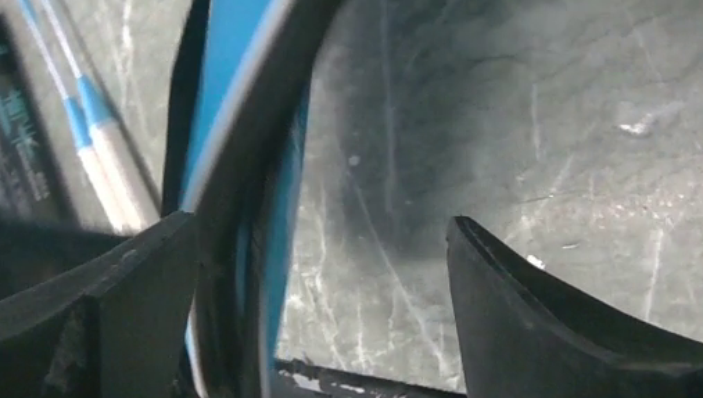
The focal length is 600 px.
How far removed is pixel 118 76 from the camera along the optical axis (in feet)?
1.565

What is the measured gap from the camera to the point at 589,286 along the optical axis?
0.815 feet

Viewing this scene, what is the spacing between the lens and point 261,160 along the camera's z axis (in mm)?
172

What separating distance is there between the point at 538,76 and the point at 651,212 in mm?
64

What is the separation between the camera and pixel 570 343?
7.1 centimetres

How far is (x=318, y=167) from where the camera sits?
34.1cm

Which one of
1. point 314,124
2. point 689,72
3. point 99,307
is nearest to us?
point 99,307

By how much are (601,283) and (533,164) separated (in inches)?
2.14

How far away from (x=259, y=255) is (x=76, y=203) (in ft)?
1.742

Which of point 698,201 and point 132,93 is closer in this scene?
point 698,201

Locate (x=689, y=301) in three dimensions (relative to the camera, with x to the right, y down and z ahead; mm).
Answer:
(123, 37, 222)

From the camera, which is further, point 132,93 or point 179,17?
point 132,93

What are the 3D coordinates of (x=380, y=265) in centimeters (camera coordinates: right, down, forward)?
(1.6, 3.6, 33.5)

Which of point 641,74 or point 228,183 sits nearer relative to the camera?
point 228,183

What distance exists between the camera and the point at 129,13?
42.8cm

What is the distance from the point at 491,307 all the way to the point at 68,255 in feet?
0.443

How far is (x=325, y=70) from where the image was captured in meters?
0.309

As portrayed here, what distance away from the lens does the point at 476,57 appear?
244 mm

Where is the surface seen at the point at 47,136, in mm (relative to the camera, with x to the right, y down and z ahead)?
(-332, -69, 647)

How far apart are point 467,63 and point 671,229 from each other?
3.91 inches

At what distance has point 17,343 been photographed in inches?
2.73

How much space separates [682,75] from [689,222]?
5.2 cm

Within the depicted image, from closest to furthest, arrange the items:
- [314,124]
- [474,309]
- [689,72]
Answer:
1. [474,309]
2. [689,72]
3. [314,124]
